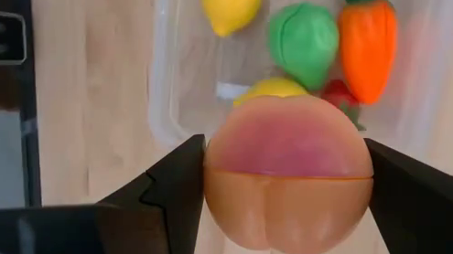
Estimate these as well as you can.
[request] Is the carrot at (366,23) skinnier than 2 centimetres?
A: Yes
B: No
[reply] B: No
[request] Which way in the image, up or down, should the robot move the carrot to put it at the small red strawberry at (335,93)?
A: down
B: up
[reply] A: down
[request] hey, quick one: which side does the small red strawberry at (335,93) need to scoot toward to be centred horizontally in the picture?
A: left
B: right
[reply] A: left
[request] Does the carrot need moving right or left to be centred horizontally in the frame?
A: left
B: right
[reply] A: left
